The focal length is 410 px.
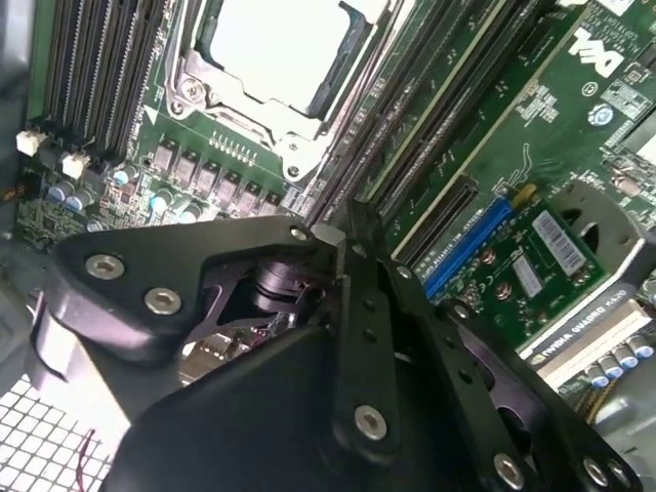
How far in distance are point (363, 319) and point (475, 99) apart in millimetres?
111

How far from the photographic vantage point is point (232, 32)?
0.148 meters

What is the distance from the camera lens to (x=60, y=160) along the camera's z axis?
175 millimetres

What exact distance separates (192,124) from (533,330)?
0.154m

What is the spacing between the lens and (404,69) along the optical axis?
0.502ft

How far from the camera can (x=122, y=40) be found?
0.518 feet

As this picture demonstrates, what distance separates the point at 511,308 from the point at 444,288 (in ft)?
0.164

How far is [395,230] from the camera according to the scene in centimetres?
19.1

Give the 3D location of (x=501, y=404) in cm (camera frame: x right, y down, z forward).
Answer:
(4.4, 4.0, 10.1)

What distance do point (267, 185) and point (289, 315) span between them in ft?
0.292

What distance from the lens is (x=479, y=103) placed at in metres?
0.154

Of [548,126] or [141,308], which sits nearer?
[141,308]

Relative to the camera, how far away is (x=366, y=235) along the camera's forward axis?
0.137 meters

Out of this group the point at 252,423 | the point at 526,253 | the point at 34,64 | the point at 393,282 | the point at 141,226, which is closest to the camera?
the point at 252,423

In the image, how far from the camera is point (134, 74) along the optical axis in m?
0.166

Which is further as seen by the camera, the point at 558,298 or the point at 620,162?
the point at 620,162

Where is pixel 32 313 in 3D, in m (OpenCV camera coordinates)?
(-0.144, 0.034, 0.196)

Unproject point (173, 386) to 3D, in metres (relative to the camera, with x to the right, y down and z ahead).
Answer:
(-0.026, 0.024, 0.068)

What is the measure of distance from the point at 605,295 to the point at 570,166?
7.2cm

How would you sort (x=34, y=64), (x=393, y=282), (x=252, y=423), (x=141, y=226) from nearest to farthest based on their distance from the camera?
(x=252, y=423) < (x=393, y=282) < (x=34, y=64) < (x=141, y=226)

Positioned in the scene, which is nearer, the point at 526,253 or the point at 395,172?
the point at 526,253

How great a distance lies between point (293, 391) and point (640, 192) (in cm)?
17.2

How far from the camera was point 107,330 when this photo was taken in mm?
66
